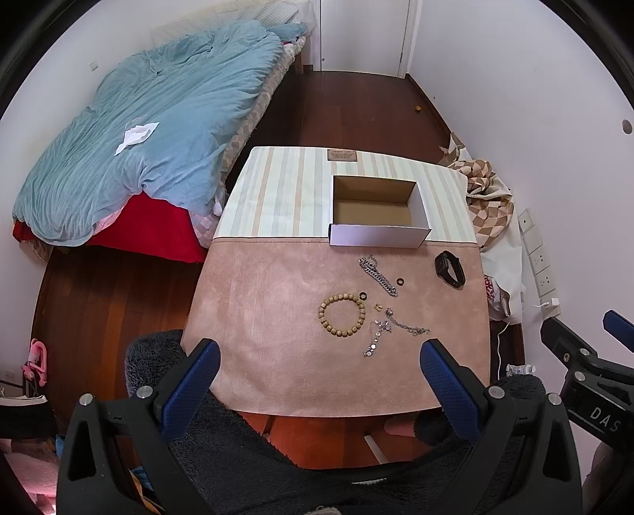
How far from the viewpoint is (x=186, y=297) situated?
87.5cm

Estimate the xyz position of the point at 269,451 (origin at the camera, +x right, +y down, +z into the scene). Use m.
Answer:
(-0.078, 0.285, 0.296)

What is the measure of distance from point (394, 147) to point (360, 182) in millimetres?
1046

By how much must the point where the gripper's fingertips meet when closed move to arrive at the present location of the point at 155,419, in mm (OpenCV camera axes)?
(-54, 15, -75)

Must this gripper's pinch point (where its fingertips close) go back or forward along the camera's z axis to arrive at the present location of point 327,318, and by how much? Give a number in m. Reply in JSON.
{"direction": "forward", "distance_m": 0.269}

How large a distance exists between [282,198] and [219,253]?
179 mm

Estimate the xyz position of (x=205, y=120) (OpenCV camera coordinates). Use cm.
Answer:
(-27.2, -35.6, 45.7)

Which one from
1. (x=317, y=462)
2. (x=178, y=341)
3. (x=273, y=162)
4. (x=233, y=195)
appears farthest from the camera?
(x=317, y=462)

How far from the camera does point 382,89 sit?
165.7 cm

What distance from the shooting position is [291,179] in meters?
0.533

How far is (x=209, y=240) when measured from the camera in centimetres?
63.3

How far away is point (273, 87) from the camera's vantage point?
84.5 centimetres

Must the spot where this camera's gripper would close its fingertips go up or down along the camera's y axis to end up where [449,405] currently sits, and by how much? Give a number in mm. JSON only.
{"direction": "down", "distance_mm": 22}

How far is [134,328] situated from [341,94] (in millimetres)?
2063

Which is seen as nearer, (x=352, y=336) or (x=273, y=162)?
(x=352, y=336)

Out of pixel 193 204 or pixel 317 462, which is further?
pixel 317 462

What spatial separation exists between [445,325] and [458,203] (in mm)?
310

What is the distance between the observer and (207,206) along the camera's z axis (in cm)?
52.8

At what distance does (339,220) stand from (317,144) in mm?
996

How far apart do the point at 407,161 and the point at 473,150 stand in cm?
88.6

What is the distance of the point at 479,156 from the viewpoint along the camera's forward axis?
0.995 meters

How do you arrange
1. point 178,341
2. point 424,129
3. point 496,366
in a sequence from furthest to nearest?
1. point 424,129
2. point 496,366
3. point 178,341

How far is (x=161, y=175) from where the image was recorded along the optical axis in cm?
41.9

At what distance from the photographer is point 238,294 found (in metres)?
0.416

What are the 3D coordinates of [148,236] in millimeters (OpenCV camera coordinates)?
(-539, -103, 628)

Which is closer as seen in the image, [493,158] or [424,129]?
[493,158]

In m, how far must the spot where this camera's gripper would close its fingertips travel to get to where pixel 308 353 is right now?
0.265
